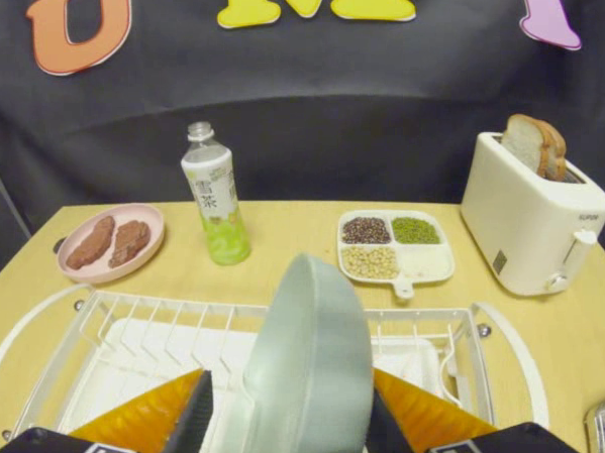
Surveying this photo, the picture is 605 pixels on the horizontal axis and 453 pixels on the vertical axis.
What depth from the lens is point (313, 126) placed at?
1.873 ft

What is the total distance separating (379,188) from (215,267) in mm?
367

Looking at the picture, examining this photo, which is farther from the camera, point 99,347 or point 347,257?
point 347,257

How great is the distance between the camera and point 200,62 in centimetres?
50.0

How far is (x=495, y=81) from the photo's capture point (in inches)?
18.55

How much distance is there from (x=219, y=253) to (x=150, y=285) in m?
0.113

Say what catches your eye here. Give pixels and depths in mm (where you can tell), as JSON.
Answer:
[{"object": "wooden table", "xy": [567, 341]}, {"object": "green drink bottle", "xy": [216, 200], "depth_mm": 400}, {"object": "white wire dish rack", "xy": [112, 350]}, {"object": "pale green plate", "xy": [299, 402]}]

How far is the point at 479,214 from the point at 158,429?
1.646 feet

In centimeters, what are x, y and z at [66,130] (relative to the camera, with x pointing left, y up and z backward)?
(52.7, 26.5, -56.1)

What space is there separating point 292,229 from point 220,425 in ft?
1.228

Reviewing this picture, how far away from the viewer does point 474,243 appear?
484mm

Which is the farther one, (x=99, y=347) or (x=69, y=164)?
(x=69, y=164)

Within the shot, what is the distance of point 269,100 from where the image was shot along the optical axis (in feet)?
1.791

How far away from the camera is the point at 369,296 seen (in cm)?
39.5

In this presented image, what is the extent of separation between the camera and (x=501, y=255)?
0.374m

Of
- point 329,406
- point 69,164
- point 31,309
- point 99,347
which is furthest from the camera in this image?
point 69,164

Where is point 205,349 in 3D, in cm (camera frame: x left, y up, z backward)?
(10.3, -15.0, -31.4)

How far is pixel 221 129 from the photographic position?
0.582 meters
